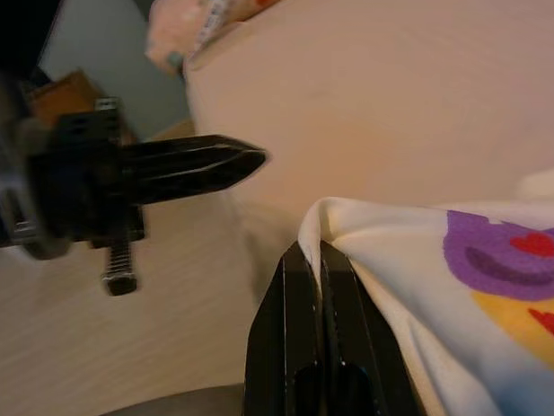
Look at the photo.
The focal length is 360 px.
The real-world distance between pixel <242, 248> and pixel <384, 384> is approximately 30.1 cm.
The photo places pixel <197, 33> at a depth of 92.9 cm.
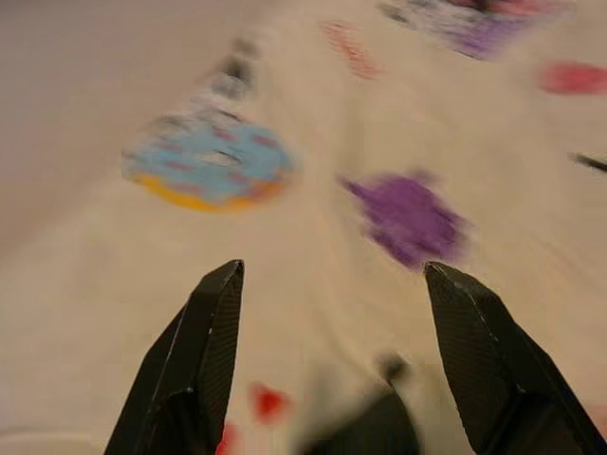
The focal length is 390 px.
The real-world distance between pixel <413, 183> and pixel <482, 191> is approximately 6.1 cm.
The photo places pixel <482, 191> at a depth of 35.4 cm.
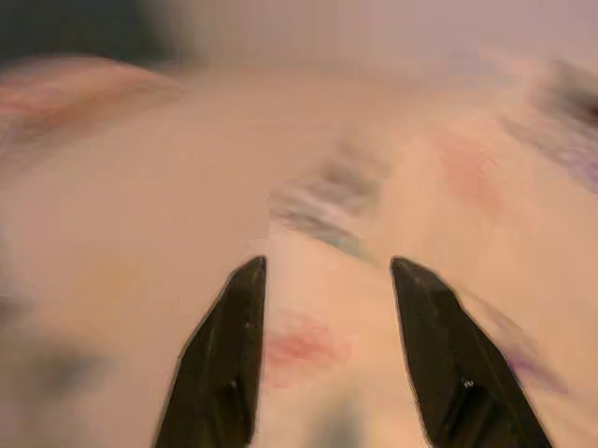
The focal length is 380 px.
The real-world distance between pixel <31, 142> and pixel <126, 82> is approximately 26.3 cm.
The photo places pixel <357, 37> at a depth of 82.8 cm.
